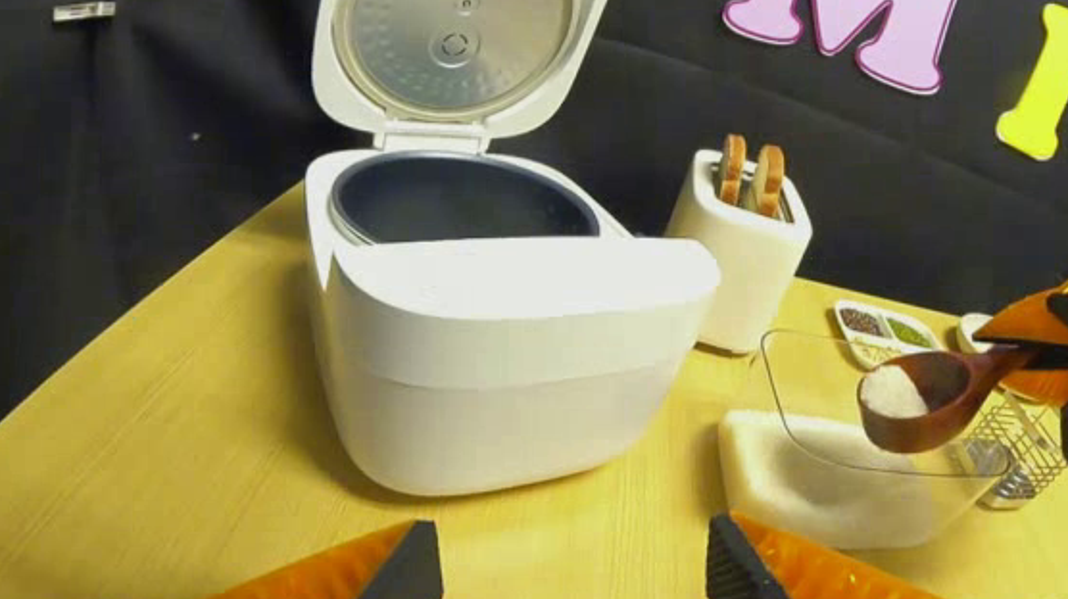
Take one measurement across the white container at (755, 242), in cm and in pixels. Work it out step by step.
True span: about 13.1 cm
Edges: (668, 230), (791, 280)
Span in pixels = sqrt((791 - 668)^2 + (280 - 230)^2) = 133 px
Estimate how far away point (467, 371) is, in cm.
29.4
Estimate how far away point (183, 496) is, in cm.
29.8
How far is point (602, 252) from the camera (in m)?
0.341
